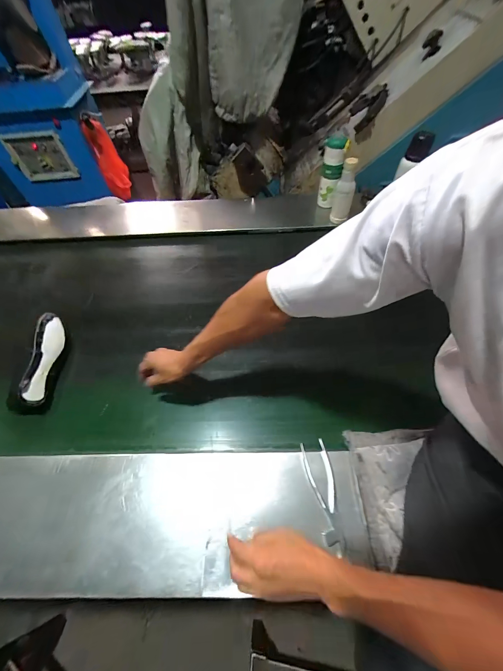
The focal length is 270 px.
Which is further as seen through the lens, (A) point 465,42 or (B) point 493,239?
(A) point 465,42

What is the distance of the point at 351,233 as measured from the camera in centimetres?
27.9

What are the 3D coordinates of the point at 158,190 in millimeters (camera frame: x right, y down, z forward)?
(-523, -814, 1496)

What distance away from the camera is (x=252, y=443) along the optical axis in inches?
23.32

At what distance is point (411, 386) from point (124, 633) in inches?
54.93

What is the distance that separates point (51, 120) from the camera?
1.58 m

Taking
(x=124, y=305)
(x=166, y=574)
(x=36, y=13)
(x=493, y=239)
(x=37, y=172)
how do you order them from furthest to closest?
(x=37, y=172)
(x=36, y=13)
(x=124, y=305)
(x=166, y=574)
(x=493, y=239)

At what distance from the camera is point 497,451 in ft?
1.09

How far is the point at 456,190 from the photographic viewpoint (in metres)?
0.19

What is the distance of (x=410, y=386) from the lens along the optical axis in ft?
1.88

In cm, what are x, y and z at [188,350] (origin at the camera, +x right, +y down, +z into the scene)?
(-11.9, 2.8, 50.1)

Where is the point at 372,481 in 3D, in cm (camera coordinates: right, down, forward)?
(21.6, 26.1, 47.4)

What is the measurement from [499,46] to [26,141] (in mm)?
2379

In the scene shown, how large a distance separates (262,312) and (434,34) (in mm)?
1228

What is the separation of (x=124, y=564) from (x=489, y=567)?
57.3 cm

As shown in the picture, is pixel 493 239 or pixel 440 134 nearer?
pixel 493 239

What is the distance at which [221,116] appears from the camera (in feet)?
3.36

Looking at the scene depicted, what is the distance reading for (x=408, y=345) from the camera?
57.0 centimetres

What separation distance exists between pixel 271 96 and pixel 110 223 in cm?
87.5

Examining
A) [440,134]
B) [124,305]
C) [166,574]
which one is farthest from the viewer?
[440,134]

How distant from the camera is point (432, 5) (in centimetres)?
104.2

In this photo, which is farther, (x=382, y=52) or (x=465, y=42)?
(x=382, y=52)

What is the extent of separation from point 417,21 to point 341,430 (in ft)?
5.28
